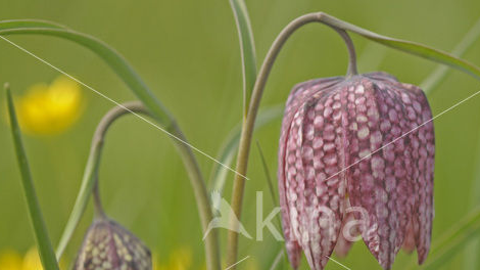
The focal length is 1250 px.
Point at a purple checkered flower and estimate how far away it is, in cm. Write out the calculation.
Location: (355, 169)
Endpoints: (345, 253), (362, 75)
Size in the image = √((362 − 345)² + (253 − 75)²) = 179 px
Physical size ≈ 3.3 cm
Depth = focal length × physical size ÷ size in the image = 1250 × 3.3 ÷ 179 = 23.0 cm
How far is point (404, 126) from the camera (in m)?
0.23
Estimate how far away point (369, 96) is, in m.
0.23
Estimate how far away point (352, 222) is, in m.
0.24
